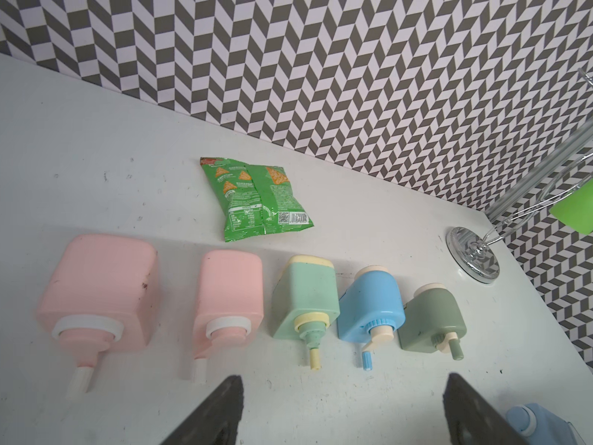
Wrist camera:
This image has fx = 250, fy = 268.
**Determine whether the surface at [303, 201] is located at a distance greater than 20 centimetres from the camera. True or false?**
True.

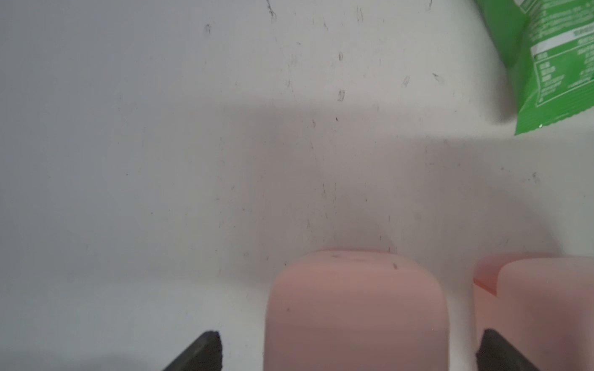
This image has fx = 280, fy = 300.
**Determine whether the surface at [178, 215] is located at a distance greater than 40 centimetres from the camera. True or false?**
False.

